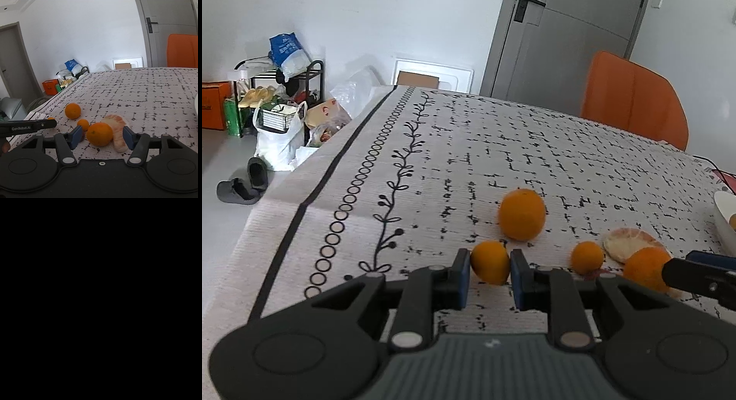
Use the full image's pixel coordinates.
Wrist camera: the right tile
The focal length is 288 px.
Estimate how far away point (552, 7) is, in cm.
141.2
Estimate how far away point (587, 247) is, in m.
0.198
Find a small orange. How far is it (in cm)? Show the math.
Location: (489, 262)
Edge pixels: (490, 240), (490, 284)
Apparent span = 284 - 240 = 44 px
Real span ≈ 2.2 cm
Distance from the camera = focal length * real span / apparent span = 288 * 2.2 / 44 = 14.4 cm
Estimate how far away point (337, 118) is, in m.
1.449
